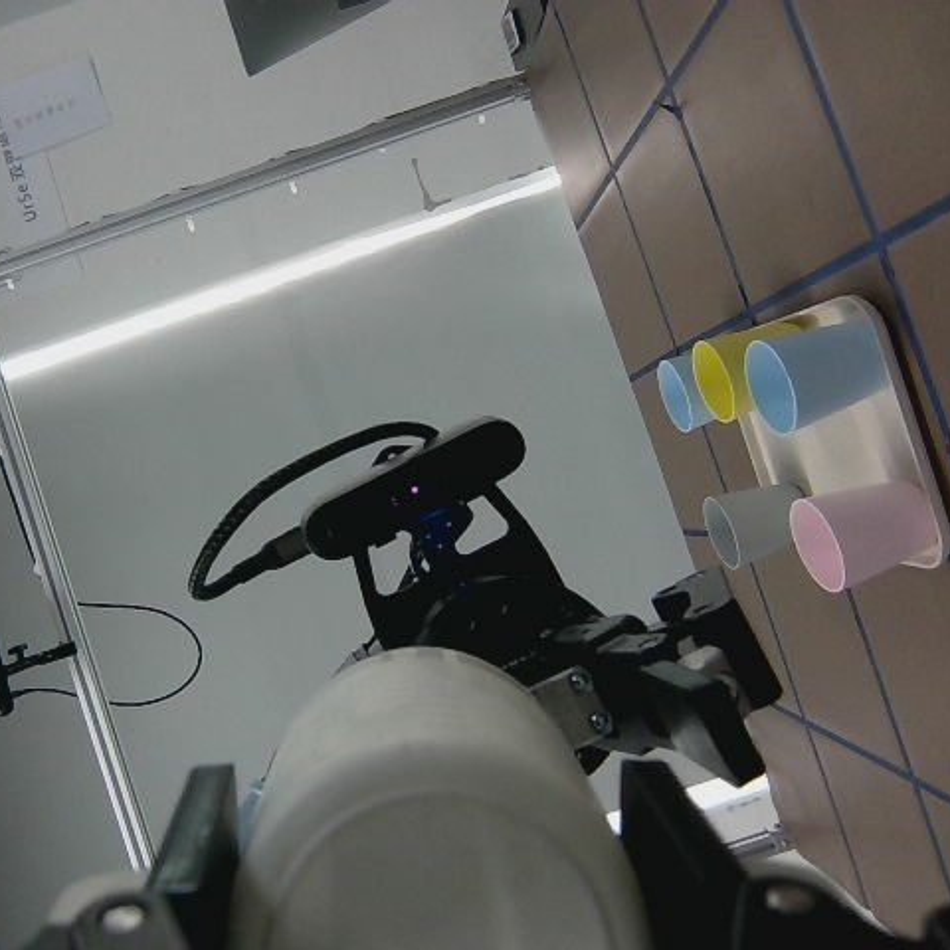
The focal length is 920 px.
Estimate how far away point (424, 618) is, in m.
0.334
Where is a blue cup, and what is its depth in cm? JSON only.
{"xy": [812, 375], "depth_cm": 67.4}
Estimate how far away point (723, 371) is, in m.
0.813
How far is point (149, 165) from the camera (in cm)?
270.1
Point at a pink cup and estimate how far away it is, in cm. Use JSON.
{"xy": [859, 533], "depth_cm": 68.5}
